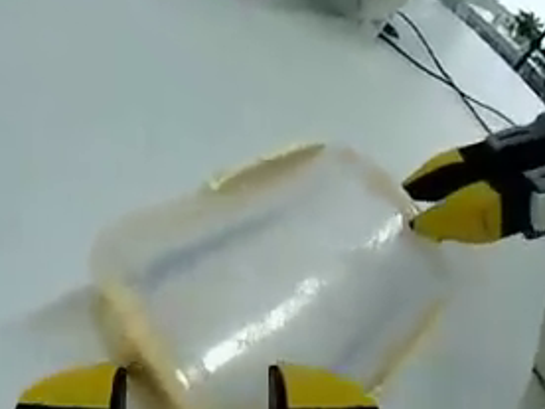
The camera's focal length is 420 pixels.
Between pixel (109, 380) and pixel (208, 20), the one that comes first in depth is pixel (109, 380).
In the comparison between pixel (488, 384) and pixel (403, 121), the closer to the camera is pixel (488, 384).
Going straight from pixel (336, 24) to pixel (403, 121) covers 218 mm.
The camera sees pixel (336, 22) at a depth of 617 mm.
